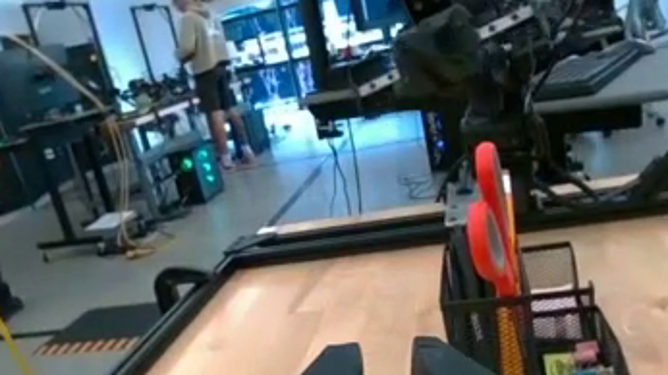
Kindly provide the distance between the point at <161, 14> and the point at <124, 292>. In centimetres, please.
Approx. 258.9 centimetres
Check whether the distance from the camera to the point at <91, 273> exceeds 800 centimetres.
Nope
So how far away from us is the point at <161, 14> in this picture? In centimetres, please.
Approx. 517.9 centimetres
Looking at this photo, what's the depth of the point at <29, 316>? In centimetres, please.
Approx. 350.8 centimetres
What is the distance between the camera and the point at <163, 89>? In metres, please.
Approx. 4.907 metres
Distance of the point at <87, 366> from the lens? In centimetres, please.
Approx. 275.1 centimetres
